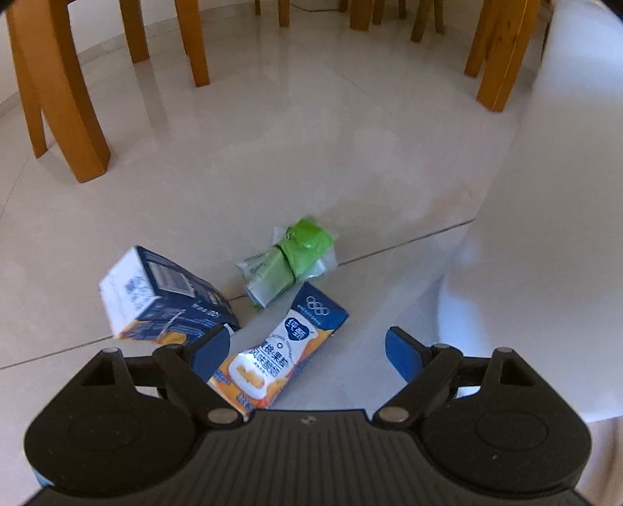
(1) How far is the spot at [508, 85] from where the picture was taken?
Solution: 437 mm.
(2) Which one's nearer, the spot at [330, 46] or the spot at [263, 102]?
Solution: The spot at [263, 102].
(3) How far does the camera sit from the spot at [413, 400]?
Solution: 64 mm.
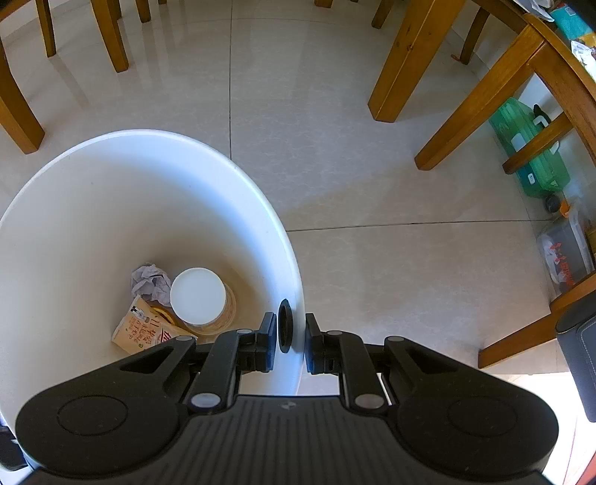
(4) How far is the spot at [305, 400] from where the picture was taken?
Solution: 59 mm.
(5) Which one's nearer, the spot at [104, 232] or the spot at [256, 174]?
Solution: The spot at [104, 232].
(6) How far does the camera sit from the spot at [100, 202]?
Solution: 153 mm.
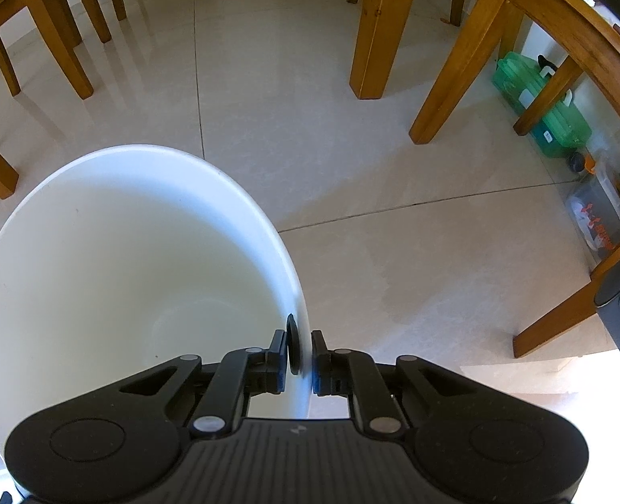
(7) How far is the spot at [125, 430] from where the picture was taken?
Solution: 46 mm.
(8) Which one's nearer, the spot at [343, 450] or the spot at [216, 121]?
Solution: The spot at [343, 450].
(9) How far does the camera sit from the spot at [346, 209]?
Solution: 362 mm.
